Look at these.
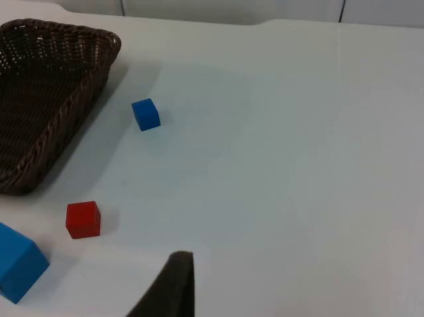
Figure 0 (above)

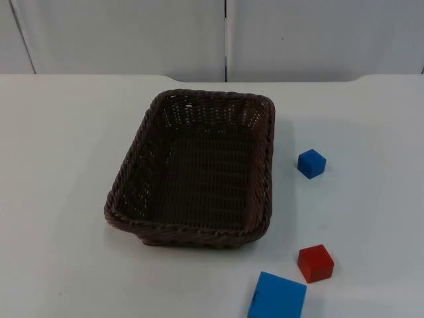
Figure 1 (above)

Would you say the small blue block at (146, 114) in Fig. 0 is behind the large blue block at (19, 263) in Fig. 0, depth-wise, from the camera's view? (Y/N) Y
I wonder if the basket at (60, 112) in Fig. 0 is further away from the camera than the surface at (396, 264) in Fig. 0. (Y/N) Y
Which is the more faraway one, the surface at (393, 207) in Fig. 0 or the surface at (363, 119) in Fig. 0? the surface at (363, 119) in Fig. 0
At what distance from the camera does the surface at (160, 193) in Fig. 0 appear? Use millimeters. roughly 481 mm
